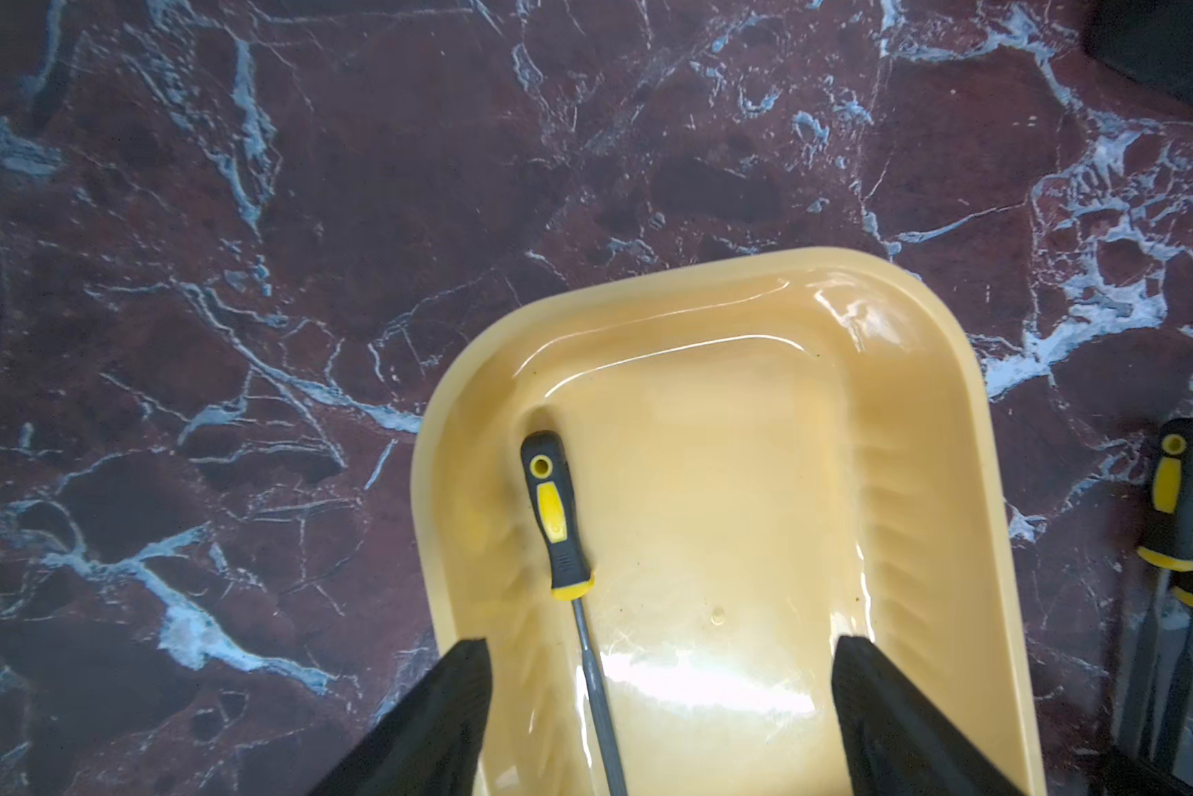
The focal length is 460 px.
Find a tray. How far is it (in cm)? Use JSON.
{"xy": [760, 394], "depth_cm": 19.2}
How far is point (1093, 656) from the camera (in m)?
0.214
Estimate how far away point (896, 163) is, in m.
0.199
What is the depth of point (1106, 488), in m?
0.212
